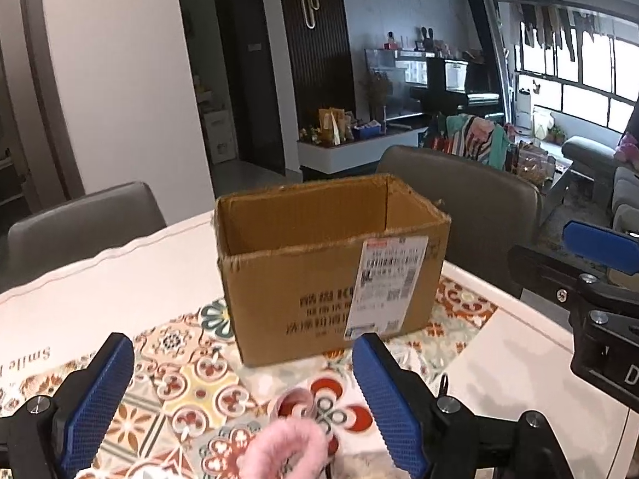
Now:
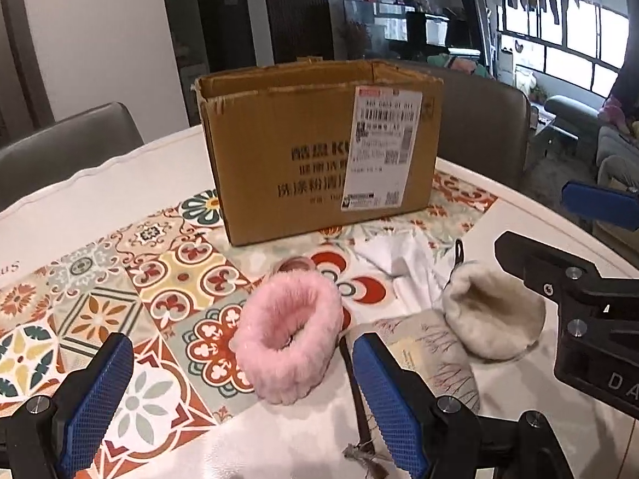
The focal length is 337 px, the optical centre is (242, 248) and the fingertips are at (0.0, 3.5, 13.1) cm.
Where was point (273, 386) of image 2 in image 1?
out of view
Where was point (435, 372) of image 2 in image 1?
out of view
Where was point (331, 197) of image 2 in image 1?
[335, 330]
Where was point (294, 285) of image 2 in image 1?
[290, 431]
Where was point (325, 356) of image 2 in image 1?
out of view
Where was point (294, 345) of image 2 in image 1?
out of view
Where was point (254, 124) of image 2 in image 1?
[266, 280]
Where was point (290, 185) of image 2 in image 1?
[298, 324]
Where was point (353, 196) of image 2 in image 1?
[355, 328]
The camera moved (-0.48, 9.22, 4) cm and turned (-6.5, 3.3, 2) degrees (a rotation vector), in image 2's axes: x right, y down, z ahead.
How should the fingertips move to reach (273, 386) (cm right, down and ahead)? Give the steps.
In image 1: out of view, so can't triangulate
Depth by eye ~ 17.5 cm
Right of the camera ~ 1.7 cm
Down from the camera ~ 7.6 cm
From the fingertips = (right, down, depth) - fingertips = (1.7, 7.6, 17.5) - (0.0, 3.5, 13.1) = (1.7, 4.1, 4.4) cm
Between the fingers? no
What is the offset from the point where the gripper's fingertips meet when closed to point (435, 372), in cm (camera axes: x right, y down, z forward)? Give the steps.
In image 1: out of view, so can't triangulate
Depth by eye ~ 17.3 cm
Right of the camera ~ 11.9 cm
Down from the camera ~ 7.6 cm
From the fingertips = (right, down, depth) - fingertips = (11.9, 7.6, 17.3) - (0.0, 3.5, 13.1) = (11.9, 4.1, 4.2) cm
Between the fingers? no
